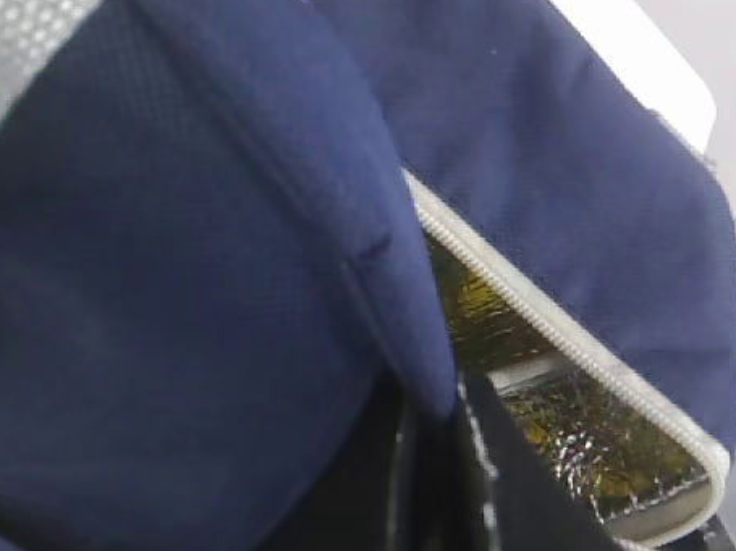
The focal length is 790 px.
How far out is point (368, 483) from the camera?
93mm

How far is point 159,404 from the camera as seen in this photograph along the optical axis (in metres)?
0.12

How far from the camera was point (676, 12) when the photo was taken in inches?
30.87

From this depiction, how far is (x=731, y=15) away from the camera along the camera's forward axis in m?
0.77

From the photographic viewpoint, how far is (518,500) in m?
0.09

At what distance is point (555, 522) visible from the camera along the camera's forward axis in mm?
83

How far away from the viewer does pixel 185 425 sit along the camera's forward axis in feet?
0.40

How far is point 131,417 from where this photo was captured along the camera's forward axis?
0.394 feet

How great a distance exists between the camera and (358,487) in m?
0.09
